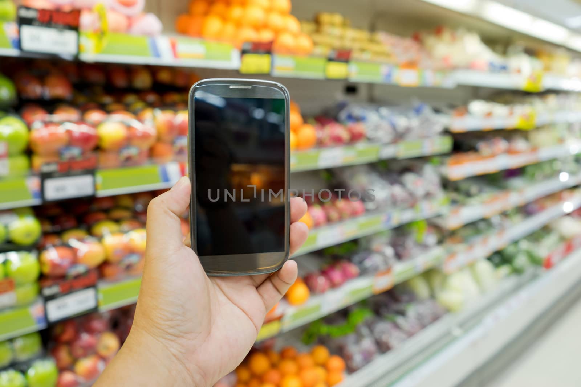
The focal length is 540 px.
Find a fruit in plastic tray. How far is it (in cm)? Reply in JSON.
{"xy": [57, 260], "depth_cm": 109.4}
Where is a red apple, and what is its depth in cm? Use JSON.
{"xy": [48, 139], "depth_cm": 104.5}
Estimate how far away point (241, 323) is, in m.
0.928
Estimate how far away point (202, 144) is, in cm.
94.0
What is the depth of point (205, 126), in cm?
94.9
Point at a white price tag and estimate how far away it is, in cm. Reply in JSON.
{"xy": [49, 40], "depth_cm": 100.1}
